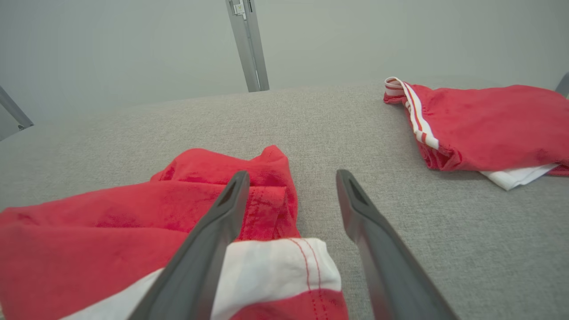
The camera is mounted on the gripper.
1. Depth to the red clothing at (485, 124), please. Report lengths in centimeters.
about 20.6 centimeters
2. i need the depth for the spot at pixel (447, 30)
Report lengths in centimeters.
about 53.5 centimeters
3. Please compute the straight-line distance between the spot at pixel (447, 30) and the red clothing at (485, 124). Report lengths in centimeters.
about 48.9 centimeters
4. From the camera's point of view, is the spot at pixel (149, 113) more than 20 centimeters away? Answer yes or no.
yes
